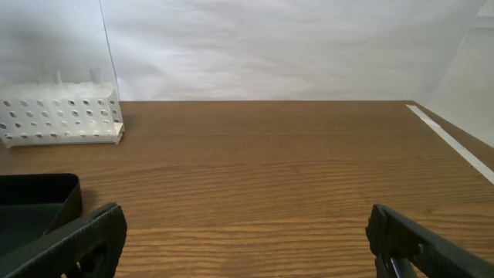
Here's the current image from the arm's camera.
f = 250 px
How far does the TCP still need to travel forward to reach the level of the tray near (x=35, y=202)?

16.6 centimeters

Which way to the rack near (x=62, y=116) from the tool tip, left or right?

Left

Robot, how far forward along the tool axis is the rack near (x=62, y=116) from your fingertips?

29.6 centimeters

Relative to where the hand is now, is the tray near (x=35, y=202) left or right?

Left

